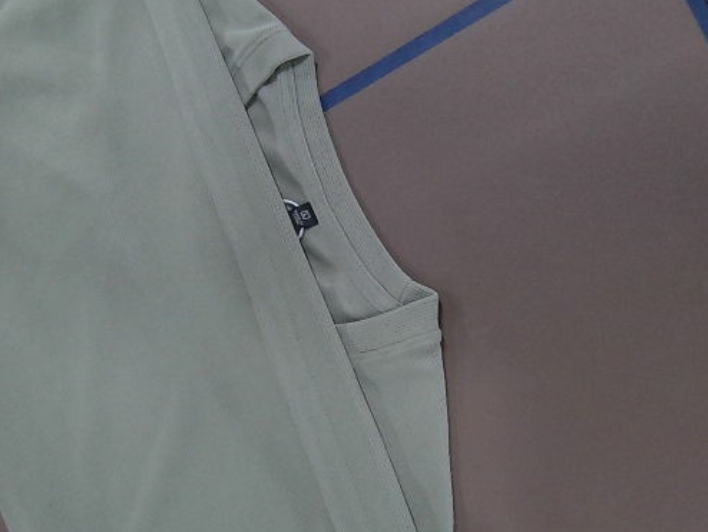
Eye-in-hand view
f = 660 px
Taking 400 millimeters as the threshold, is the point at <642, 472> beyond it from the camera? nope
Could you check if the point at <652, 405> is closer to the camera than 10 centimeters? nope
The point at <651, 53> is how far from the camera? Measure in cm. 33
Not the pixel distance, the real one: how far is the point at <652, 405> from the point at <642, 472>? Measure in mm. 34
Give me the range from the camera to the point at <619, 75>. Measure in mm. 331
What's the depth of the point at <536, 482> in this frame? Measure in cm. 34
